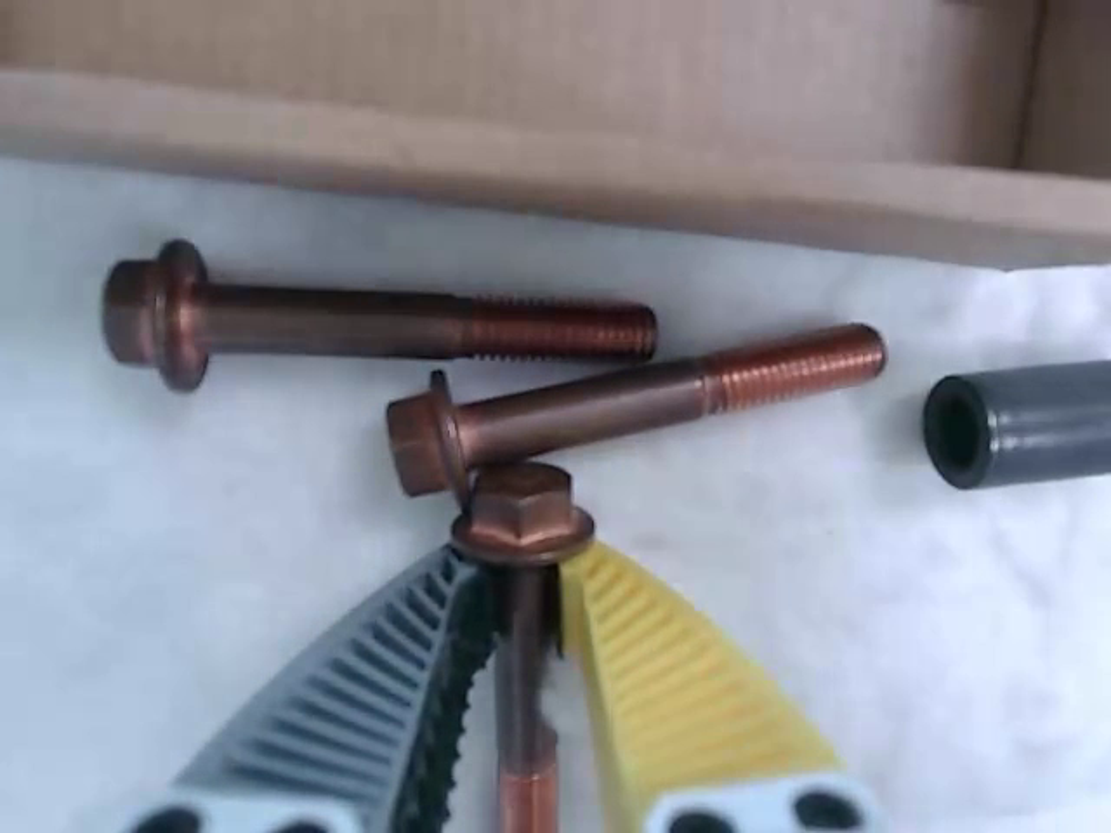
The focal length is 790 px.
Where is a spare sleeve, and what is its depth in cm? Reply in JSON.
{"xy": [1032, 426], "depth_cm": 12.3}
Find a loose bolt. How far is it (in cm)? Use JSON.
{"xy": [348, 323], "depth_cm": 12.2}
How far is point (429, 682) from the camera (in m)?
0.095
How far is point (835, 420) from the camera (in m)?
0.137
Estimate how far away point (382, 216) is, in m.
0.127
